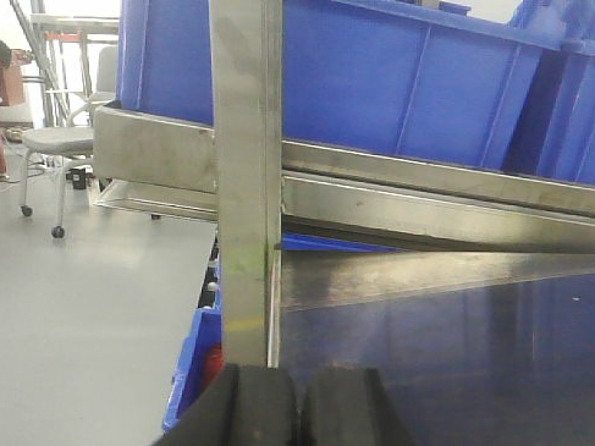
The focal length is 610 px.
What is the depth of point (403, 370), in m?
0.394
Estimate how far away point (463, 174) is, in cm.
64.0
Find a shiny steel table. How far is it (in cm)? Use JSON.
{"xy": [495, 403], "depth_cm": 36.0}
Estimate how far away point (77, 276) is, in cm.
232.0
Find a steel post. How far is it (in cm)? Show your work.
Position in the image: (247, 183)
Edges: (218, 183), (281, 183)
Span in pixels = 281 - 218 = 63 px
Actual span ≈ 6.2 cm
Distance from the camera = focal length · actual span / span in pixels = 610 · 6.2 / 63 = 60.0 cm
